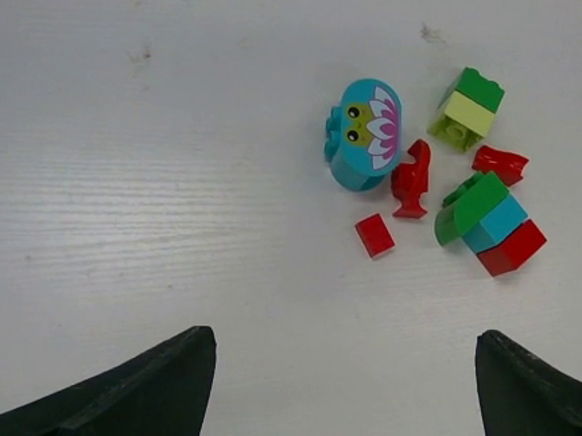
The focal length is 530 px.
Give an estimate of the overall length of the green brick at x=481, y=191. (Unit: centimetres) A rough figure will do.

5 centimetres

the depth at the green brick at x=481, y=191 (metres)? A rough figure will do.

0.33 metres

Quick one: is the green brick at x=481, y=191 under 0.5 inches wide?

no

